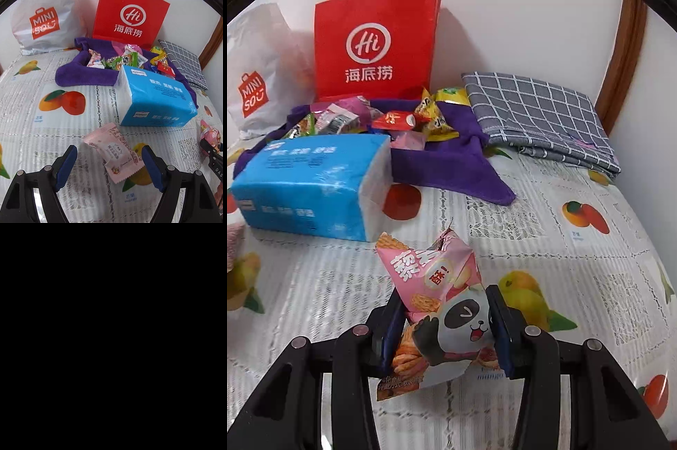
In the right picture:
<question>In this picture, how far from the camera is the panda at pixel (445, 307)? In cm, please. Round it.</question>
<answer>8 cm from the camera.</answer>
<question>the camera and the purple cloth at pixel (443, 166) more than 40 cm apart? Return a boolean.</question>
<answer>false</answer>
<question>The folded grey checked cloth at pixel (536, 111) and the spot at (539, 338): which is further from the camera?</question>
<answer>My answer is the folded grey checked cloth at pixel (536, 111).</answer>
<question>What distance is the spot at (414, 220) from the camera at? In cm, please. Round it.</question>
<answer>That's 19 cm.</answer>
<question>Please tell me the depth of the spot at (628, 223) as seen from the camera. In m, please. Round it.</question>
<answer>0.25 m, roughly.</answer>
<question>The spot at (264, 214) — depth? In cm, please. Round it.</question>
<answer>Roughly 14 cm.</answer>
